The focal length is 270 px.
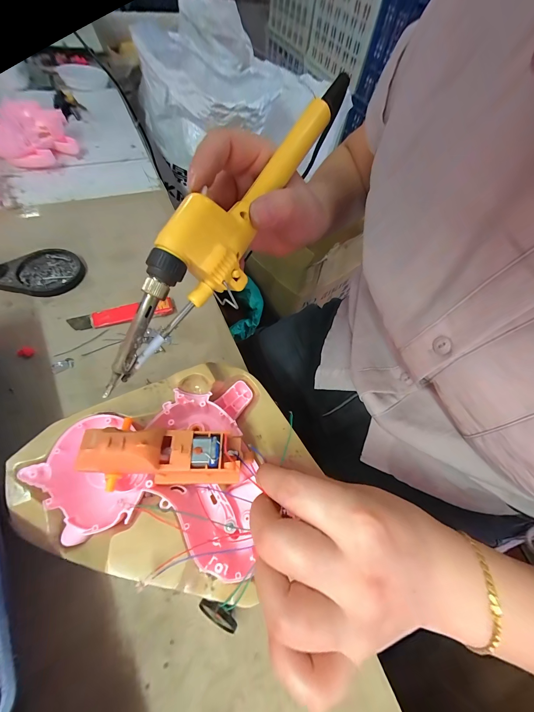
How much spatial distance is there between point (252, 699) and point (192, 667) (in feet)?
0.139

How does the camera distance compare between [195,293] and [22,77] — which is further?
[22,77]

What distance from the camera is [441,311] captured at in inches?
6.49

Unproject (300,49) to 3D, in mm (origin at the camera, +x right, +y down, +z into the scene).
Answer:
(203, -1835, 1590)

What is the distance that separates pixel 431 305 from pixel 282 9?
240.9 centimetres

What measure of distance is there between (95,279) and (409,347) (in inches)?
13.49

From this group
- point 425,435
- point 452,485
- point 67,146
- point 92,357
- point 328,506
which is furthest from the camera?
point 67,146

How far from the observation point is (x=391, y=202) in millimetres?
206

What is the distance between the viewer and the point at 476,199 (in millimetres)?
159

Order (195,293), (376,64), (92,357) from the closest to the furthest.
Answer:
(195,293), (92,357), (376,64)

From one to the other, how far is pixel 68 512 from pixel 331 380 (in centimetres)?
25.1

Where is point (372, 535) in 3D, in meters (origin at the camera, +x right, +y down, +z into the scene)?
(0.047, 0.079, 0.117)

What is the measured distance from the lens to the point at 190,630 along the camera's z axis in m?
0.180

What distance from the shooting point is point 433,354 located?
0.171 m

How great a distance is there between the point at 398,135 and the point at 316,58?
80.64 inches

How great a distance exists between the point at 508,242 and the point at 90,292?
1.201ft

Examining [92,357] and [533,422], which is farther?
[92,357]

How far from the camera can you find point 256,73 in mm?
643

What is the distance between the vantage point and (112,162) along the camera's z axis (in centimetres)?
44.7

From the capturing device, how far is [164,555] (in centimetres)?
15.9

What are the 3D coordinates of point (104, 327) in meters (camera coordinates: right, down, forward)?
(-0.174, -0.030, 0.284)

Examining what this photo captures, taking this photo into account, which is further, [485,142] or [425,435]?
[425,435]

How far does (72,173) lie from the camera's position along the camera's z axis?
1.371 ft
